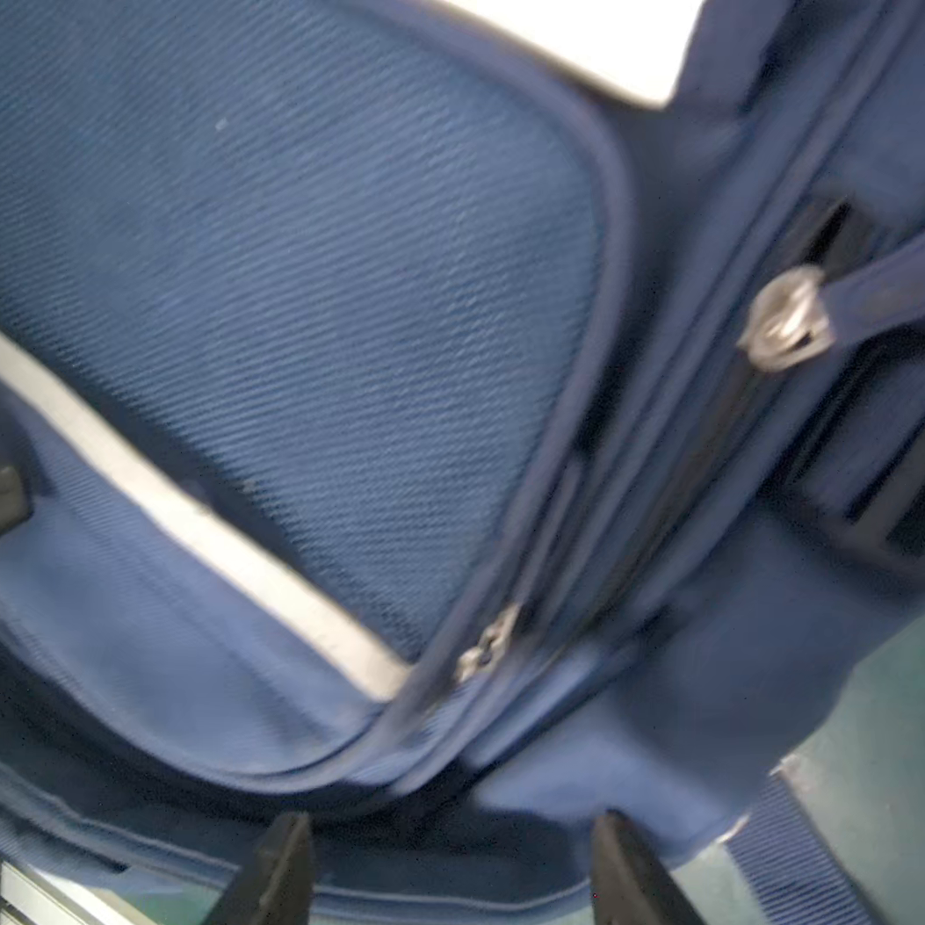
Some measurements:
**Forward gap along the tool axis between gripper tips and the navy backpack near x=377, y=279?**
1.7 in

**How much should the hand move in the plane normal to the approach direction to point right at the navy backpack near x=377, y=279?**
Left 0.3 in and up 3.1 in

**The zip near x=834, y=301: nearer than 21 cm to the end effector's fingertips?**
Yep

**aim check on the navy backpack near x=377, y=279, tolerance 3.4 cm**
Nope

